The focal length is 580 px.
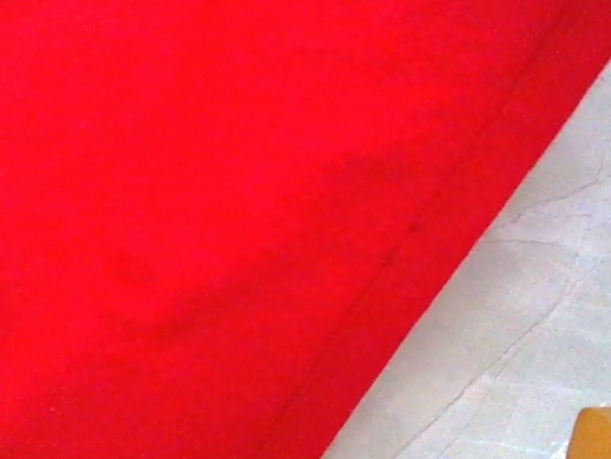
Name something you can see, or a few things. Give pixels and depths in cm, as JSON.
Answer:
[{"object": "cloth", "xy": [176, 160], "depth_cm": 19.9}]

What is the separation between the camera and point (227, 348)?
0.612 ft

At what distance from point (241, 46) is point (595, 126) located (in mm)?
138

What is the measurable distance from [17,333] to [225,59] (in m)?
0.117

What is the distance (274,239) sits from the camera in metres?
0.191

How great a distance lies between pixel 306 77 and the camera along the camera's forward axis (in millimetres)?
193

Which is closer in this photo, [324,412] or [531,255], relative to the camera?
[324,412]

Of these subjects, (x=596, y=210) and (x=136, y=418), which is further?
(x=596, y=210)

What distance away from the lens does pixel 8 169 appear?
200mm

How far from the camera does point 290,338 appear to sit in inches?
7.37

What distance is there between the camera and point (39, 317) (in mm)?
187

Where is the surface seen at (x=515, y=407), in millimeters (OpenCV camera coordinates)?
(69, 59, 195)

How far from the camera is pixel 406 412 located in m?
0.192

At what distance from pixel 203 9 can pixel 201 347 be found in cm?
11.9

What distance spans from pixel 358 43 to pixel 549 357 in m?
0.123

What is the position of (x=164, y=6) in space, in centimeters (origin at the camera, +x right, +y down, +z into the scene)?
(-5.2, -8.2, 21.0)

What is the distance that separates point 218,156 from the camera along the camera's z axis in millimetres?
198
